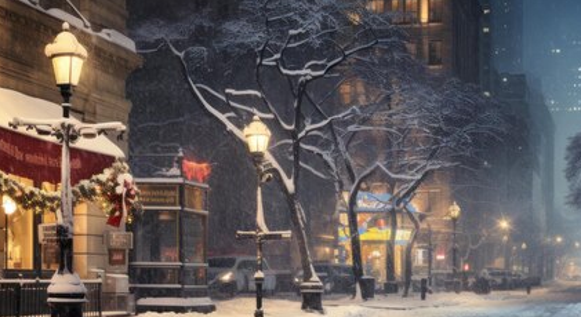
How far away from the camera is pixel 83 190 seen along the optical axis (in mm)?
22929

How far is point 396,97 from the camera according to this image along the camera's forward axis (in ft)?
185

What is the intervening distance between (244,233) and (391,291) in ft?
100

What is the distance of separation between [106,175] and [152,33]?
26418 millimetres

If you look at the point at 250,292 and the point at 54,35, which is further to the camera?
the point at 250,292

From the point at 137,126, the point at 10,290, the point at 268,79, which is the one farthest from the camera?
the point at 268,79

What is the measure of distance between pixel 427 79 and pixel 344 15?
52.8 feet

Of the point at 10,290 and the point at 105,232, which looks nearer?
the point at 10,290

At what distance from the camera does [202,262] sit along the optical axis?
30.2m

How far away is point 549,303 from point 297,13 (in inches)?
754

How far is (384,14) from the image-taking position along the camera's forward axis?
151ft

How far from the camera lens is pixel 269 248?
3104 inches

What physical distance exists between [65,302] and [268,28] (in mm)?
23971

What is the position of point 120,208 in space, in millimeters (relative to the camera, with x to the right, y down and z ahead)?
(-3913, 1161, 23309)

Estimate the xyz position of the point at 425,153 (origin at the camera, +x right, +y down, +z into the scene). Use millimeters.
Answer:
(9730, -346, 72838)

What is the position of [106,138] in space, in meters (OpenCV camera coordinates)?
(-4.93, -0.54, 27.20)

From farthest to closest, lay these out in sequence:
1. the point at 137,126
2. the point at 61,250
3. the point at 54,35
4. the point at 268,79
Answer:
1. the point at 268,79
2. the point at 137,126
3. the point at 54,35
4. the point at 61,250

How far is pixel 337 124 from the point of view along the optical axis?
67701 mm

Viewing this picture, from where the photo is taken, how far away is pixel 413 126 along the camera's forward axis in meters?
52.1

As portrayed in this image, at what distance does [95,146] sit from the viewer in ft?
81.0

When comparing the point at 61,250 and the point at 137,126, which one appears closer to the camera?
the point at 61,250

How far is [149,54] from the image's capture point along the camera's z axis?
2479 inches

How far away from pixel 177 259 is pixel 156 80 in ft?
117
